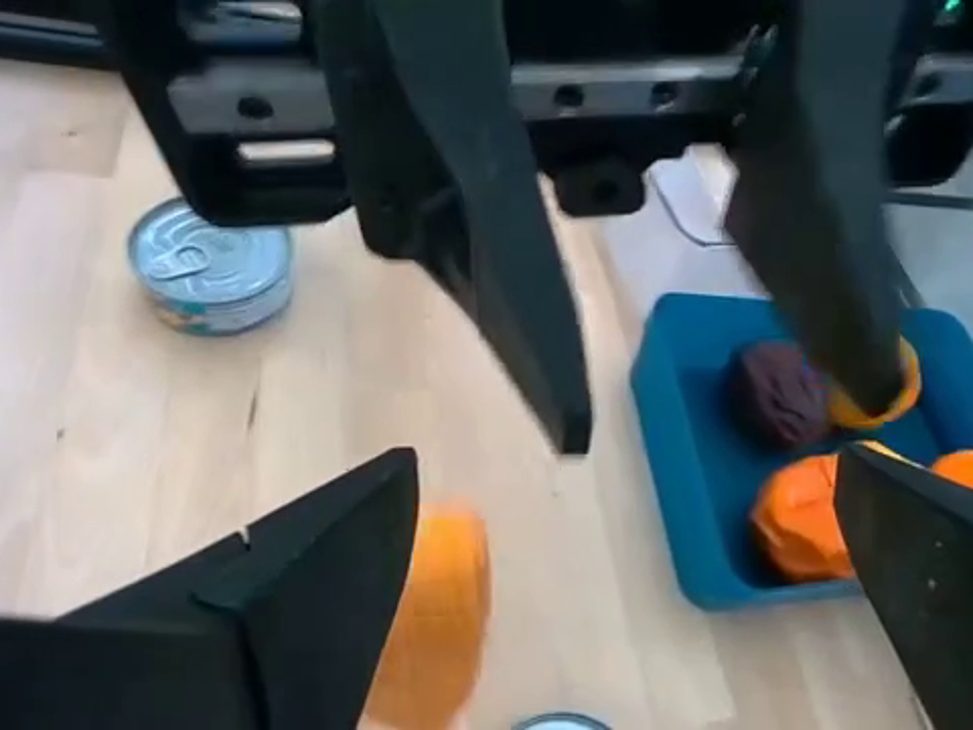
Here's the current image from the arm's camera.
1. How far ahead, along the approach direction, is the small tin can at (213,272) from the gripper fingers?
26.7 centimetres
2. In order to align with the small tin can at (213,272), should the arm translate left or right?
Left
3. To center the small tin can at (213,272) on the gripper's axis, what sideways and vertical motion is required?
Left by 21.2 centimetres, down by 2.6 centimetres
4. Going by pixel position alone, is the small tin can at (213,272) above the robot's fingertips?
Yes
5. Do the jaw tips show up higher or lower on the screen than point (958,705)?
Higher
